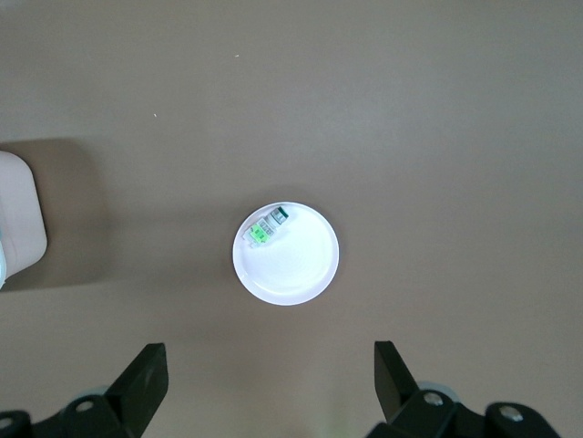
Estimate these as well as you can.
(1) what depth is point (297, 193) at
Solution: Maybe 0.613m.
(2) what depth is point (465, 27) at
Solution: Maybe 0.571m.
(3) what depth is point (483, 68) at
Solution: Maybe 0.582m.
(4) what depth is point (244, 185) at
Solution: Maybe 0.610m.
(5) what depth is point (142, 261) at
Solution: Maybe 0.629m.
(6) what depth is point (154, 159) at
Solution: Maybe 0.600m.
